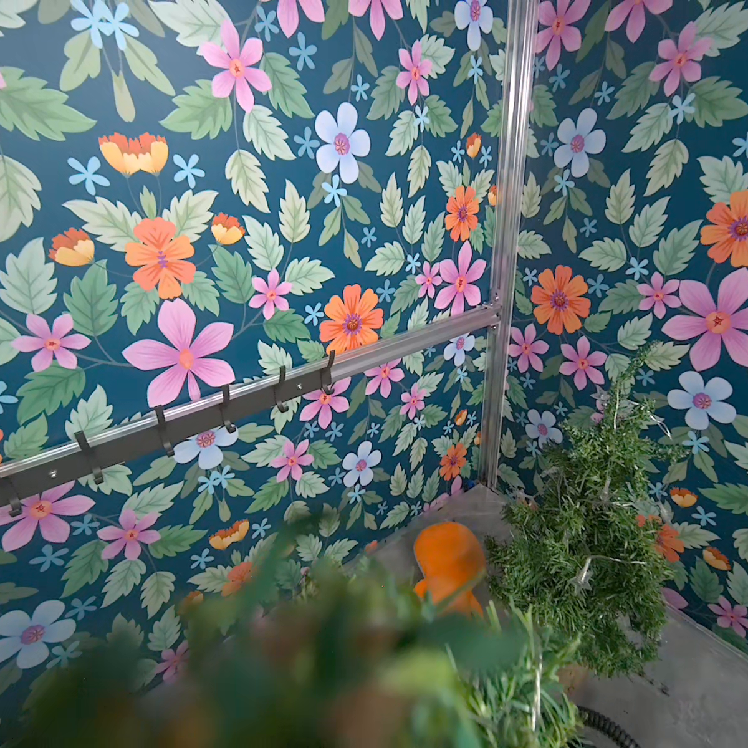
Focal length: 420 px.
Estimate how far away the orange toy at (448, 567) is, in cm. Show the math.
Real span ≈ 11.4 cm
Edges: (418, 565), (484, 570)
Span in the image = √((484 - 418)² + (570 - 565)²) = 66 px
Depth = focal length × real span / span in the image = 420 × 11.4 / 66 = 72.5 cm
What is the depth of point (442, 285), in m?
0.760
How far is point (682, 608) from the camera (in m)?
0.761
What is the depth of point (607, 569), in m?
0.502
